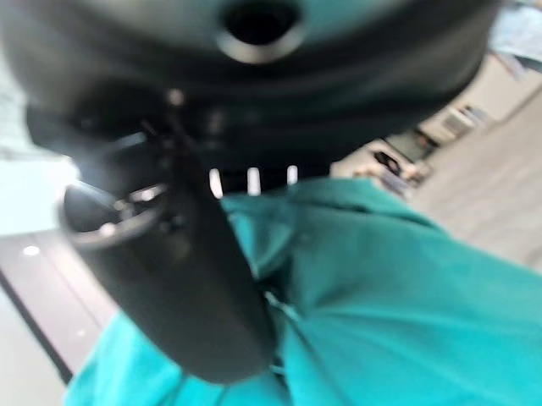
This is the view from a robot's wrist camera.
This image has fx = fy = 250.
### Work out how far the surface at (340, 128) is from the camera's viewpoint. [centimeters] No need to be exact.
7 centimeters

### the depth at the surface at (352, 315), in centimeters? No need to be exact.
7 centimeters

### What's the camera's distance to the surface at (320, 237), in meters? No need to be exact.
0.08 meters

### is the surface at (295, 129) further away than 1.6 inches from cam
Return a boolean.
true

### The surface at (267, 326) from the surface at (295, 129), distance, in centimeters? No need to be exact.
5 centimeters

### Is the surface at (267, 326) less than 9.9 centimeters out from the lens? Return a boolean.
true

